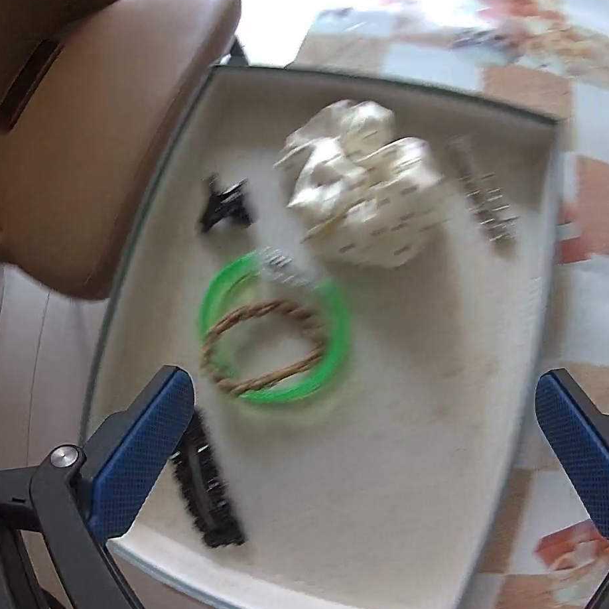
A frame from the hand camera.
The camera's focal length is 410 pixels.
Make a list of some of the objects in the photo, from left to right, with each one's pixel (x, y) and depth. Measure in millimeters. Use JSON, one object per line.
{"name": "green bracelet", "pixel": [218, 296], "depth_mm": 200}
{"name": "black hair clip", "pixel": [229, 203], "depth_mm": 208}
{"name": "brown braided bracelet", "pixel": [311, 327], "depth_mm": 198}
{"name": "white scrunchie", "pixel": [361, 196], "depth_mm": 187}
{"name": "silver hair clip", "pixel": [495, 215], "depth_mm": 210}

